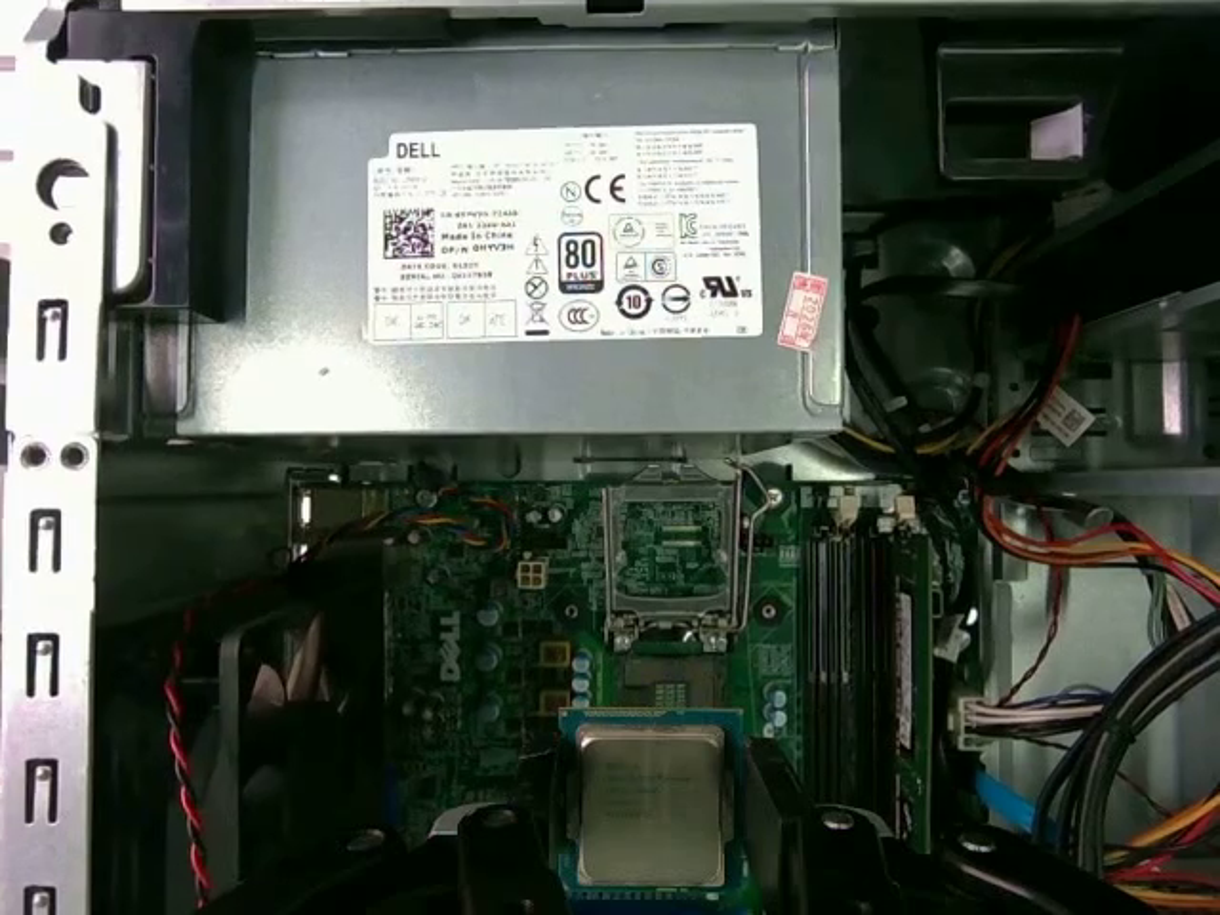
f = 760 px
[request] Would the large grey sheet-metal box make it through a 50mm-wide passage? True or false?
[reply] False.
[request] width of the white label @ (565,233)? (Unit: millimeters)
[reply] About 42mm.
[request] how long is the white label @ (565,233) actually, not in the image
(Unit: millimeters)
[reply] About 77mm.
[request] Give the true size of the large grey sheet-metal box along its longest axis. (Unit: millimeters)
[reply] About 117mm.
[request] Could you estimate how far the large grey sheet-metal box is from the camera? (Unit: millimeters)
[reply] About 149mm.
